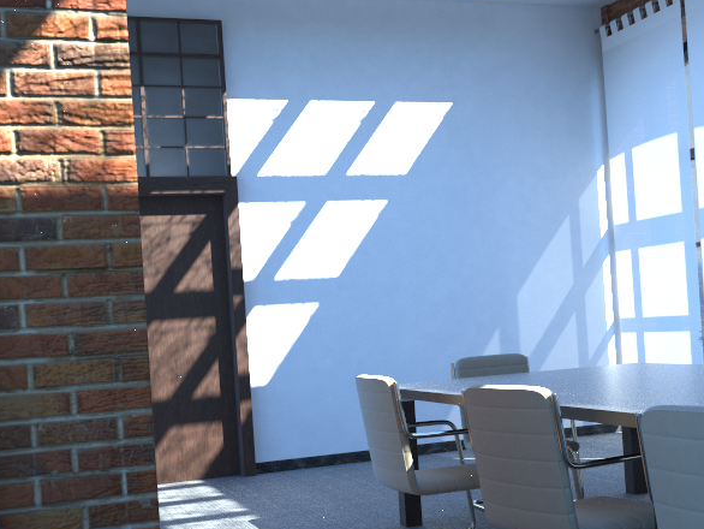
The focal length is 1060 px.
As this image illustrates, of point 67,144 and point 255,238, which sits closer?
point 67,144

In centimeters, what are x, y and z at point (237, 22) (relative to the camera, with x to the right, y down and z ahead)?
(-94, -198, 895)

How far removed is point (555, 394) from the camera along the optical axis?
12.0 ft

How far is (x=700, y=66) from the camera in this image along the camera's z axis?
8553 millimetres

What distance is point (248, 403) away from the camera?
8.64m

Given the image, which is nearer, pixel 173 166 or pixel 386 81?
pixel 173 166

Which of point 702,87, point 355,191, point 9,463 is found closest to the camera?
point 9,463

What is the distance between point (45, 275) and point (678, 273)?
289 inches

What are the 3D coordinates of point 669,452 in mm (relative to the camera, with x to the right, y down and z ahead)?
(820, 485, 2686)

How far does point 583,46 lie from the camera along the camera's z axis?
9.99m

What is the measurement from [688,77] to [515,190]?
6.14ft

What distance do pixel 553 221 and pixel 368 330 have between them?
6.78 feet

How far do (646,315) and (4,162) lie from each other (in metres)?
7.76

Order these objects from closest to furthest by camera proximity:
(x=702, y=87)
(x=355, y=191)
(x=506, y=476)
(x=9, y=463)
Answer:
(x=9, y=463)
(x=506, y=476)
(x=702, y=87)
(x=355, y=191)

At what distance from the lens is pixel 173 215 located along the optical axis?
8719 millimetres

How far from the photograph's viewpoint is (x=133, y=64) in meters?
8.61

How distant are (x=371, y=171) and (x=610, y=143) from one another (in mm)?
2340

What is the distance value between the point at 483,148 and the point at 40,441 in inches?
297

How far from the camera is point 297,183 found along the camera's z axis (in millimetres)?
9002

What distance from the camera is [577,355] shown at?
9735 mm

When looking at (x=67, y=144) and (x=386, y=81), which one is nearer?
(x=67, y=144)

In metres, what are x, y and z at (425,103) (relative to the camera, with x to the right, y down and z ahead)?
(0.65, -1.41, 9.43)

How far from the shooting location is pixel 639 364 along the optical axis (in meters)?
6.51
